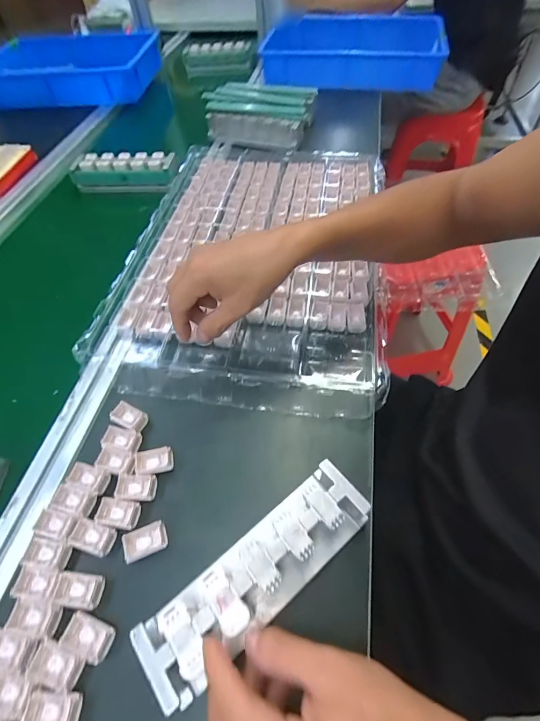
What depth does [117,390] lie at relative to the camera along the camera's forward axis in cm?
39.5

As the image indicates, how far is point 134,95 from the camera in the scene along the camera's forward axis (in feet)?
2.951

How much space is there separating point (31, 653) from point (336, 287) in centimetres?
46.1

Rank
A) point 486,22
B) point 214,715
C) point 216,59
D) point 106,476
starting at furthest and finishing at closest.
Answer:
point 486,22 → point 216,59 → point 106,476 → point 214,715

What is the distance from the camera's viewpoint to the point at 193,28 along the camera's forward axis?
47.65 inches

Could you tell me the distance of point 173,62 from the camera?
1076 millimetres

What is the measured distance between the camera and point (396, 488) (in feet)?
1.384

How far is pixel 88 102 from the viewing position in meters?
0.909

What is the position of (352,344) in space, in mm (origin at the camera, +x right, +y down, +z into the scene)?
(102, -20, 435)

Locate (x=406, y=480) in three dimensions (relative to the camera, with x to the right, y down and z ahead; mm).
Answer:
(163, 143, 422)

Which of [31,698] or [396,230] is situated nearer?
[31,698]

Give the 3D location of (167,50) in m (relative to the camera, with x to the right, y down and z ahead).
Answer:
(-0.315, -0.954, 1.085)

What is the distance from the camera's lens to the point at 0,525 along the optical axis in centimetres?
32.4

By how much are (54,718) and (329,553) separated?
22.3 cm

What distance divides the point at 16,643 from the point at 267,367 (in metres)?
0.324

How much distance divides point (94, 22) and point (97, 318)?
1204 mm

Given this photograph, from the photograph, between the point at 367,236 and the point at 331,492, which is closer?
the point at 331,492

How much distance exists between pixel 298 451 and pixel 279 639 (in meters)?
0.167

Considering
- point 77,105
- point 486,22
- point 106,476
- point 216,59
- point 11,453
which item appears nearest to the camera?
point 106,476

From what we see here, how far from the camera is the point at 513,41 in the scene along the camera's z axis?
49.20 inches

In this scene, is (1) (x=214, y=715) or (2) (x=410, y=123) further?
(2) (x=410, y=123)

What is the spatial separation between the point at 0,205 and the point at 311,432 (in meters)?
0.692

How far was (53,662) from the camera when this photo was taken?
0.862 ft
